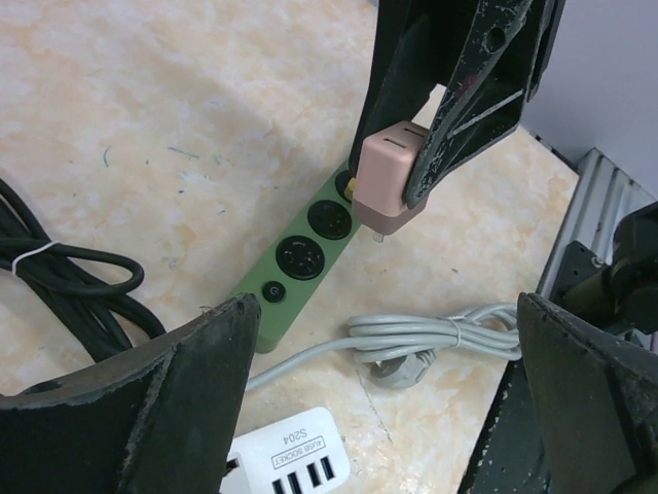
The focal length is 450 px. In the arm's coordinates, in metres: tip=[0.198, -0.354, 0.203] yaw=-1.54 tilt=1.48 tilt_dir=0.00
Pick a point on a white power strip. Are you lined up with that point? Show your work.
White power strip: at (287, 458)
Where the gripper would land if lowered vertically: (287, 414)
Error right in the image ≈ 0.003 m
Error up in the image ≈ -0.024 m
Image right, in the arm's axes = (cos(yaw), sin(yaw)) = (cos(-1.54), sin(-1.54)) = (0.031, -1.000)
Image up, in the arm's axes = (-sin(yaw), cos(yaw)) = (1.000, 0.031)
Move = error right * image right + error up * image up = 0.003 * (0.031, -1.000) + (-0.024) * (1.000, 0.031) = (-0.024, -0.004) m
Goal = tip + move = (0.198, -0.354) + (-0.024, -0.004) = (0.174, -0.358) m
Distance to move = sqrt((-0.024)^2 + (-0.004)^2) = 0.024 m
Lined up (within 0.02 m)? 0.024 >= 0.02, so no
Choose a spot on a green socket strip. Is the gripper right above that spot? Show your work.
Green socket strip: at (284, 278)
Where the gripper would land if lowered vertically: (287, 414)
Error right in the image ≈ -0.014 m
Error up in the image ≈ 0.091 m
Image right, in the arm's axes = (cos(yaw), sin(yaw)) = (cos(-1.54), sin(-1.54)) = (0.031, -1.000)
Image up, in the arm's axes = (-sin(yaw), cos(yaw)) = (1.000, 0.031)
Move = error right * image right + error up * image up = -0.014 * (0.031, -1.000) + 0.091 * (1.000, 0.031) = (0.091, 0.017) m
Goal = tip + move = (0.198, -0.354) + (0.091, 0.017) = (0.289, -0.337) m
Distance to move = sqrt(0.091^2 + 0.017^2) = 0.093 m
Lined up (within 0.02 m)? 0.093 >= 0.02, so no
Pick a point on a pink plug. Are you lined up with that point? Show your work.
Pink plug: at (390, 148)
Where the gripper would land if lowered vertically: (287, 414)
Error right in the image ≈ 0.004 m
Error up in the image ≈ 0.083 m
Image right, in the arm's axes = (cos(yaw), sin(yaw)) = (cos(-1.54), sin(-1.54)) = (0.031, -1.000)
Image up, in the arm's axes = (-sin(yaw), cos(yaw)) = (1.000, 0.031)
Move = error right * image right + error up * image up = 0.004 * (0.031, -1.000) + 0.083 * (1.000, 0.031) = (0.083, -0.001) m
Goal = tip + move = (0.198, -0.354) + (0.083, -0.001) = (0.281, -0.355) m
Distance to move = sqrt(0.083^2 + (-0.001)^2) = 0.083 m
Lined up (within 0.02 m)? 0.083 >= 0.02, so no
